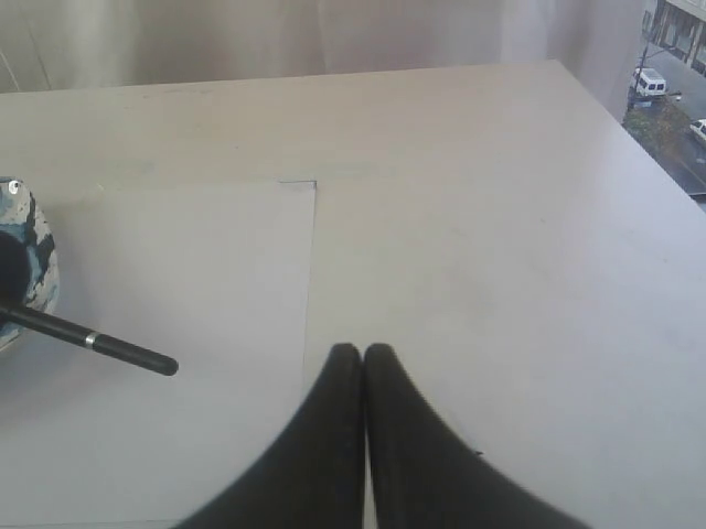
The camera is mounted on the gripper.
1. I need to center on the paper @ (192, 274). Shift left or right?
left
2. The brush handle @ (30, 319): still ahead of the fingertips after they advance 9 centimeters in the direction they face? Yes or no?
yes
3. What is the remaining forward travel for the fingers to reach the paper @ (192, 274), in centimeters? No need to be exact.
about 26 centimeters
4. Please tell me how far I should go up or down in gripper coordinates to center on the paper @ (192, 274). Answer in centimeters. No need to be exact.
down: 9 centimeters
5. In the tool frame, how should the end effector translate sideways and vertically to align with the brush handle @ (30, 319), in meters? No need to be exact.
left: 0.18 meters and down: 0.07 meters
